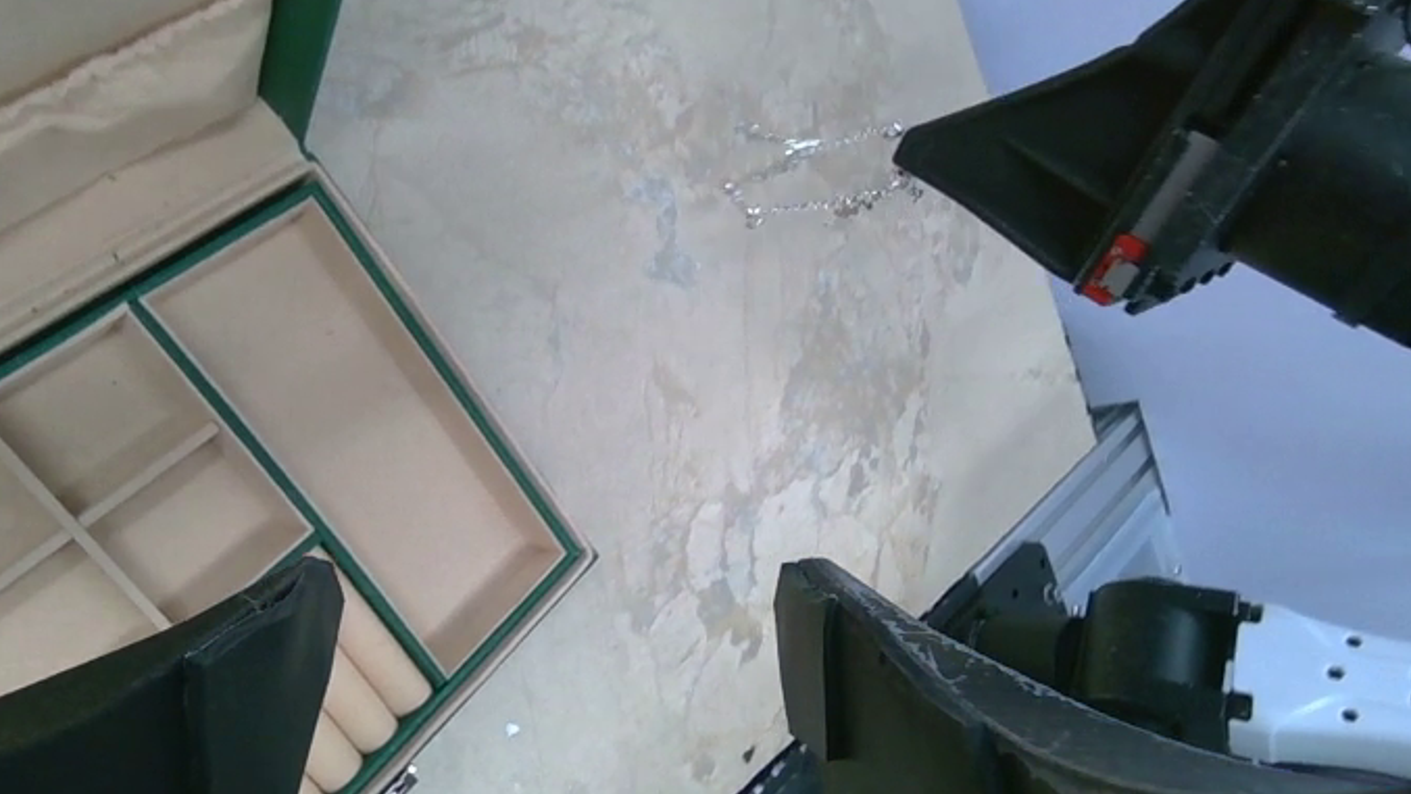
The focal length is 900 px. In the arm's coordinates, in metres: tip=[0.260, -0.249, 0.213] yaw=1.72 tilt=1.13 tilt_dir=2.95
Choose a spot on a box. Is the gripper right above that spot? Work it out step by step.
Box: at (151, 403)
Spot straight below the gripper: (249, 588)
Gap right in the image ≈ -0.044 m
Gap up in the image ≈ 0.052 m
Image right, in the arm's axes = (cos(yaw), sin(yaw)) = (cos(1.72), sin(1.72)) = (-0.149, 0.989)
Image up, in the arm's axes = (-sin(yaw), cos(yaw)) = (-0.989, -0.149)
Move = gap right × image right + gap up × image up = -0.044 × (-0.149, 0.989) + 0.052 × (-0.989, -0.149) = (-0.045, -0.051) m
Target = tip + move = (0.260, -0.249) + (-0.045, -0.051) = (0.215, -0.300) m
Length of the move = √((-0.045)² + (-0.051)²) = 0.068 m
Lined up (within 0.02 m)? 0.068 ≥ 0.02, so no
